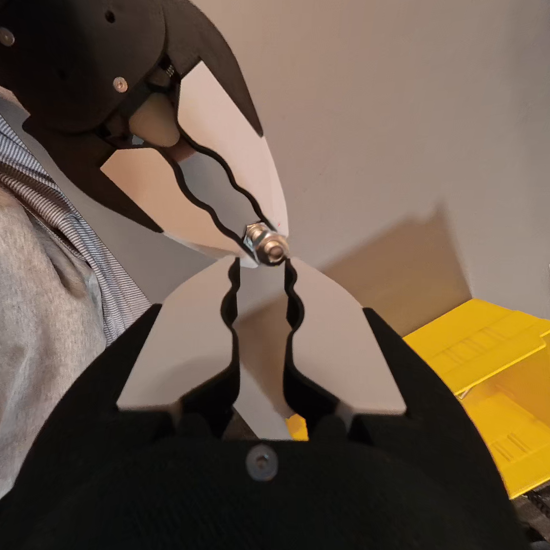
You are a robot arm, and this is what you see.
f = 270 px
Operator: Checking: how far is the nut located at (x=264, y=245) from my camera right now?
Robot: Around 133mm.
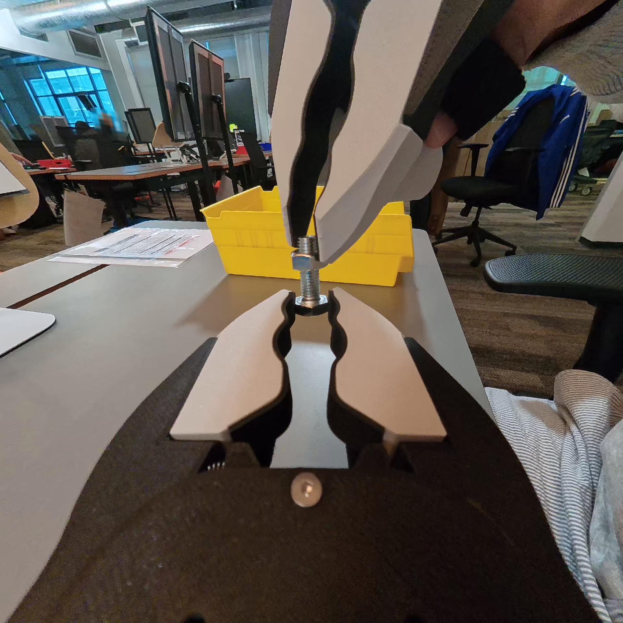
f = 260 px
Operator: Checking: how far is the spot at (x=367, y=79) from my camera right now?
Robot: Around 82mm.
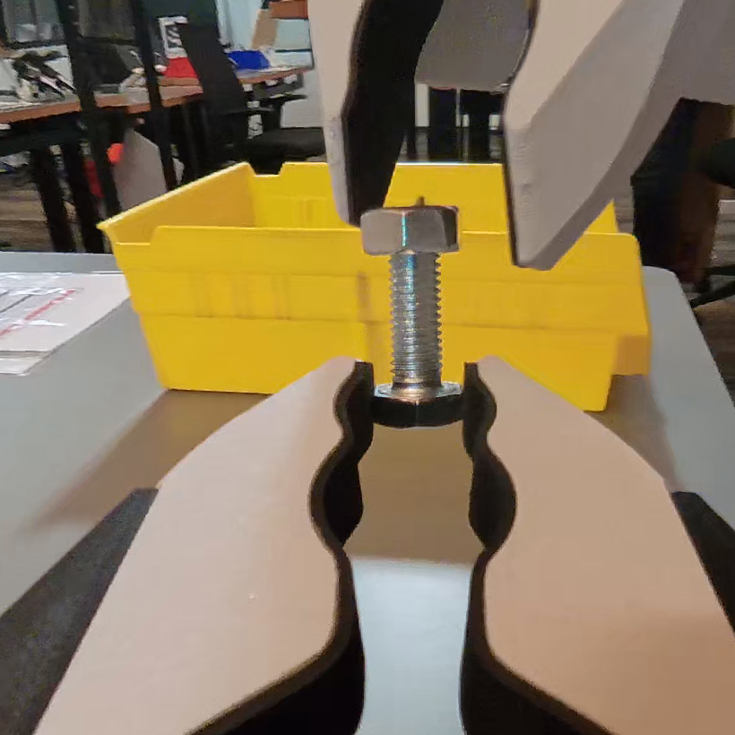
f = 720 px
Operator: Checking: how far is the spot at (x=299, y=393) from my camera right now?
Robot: Around 115mm.
